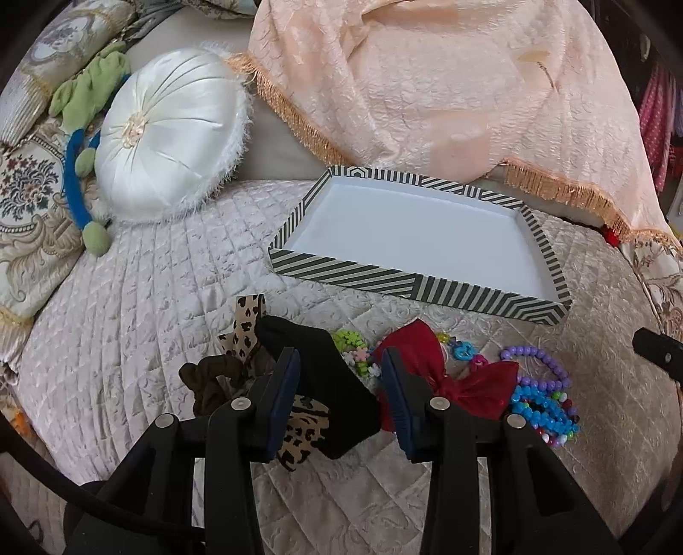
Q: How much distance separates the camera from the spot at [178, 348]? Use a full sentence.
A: Measured from the camera, the spot at [178, 348] is 21.8cm away.
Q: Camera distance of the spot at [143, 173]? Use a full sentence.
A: The depth at the spot at [143, 173] is 31.9cm.
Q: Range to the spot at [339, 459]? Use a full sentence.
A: The range from the camera to the spot at [339, 459] is 15.5cm.
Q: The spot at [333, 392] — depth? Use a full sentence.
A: From where the picture was taken, the spot at [333, 392] is about 15.5cm away.
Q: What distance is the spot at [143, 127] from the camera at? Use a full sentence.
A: The spot at [143, 127] appears at a camera distance of 29.9cm.
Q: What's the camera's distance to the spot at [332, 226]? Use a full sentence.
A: Along the camera's viewing axis, the spot at [332, 226] is 34.0cm out.
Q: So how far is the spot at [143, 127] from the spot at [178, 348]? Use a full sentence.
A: As the crow flies, the spot at [143, 127] to the spot at [178, 348] is 40.1cm.
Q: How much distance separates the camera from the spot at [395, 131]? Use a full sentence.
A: From the lens, the spot at [395, 131] is about 38.6cm away.
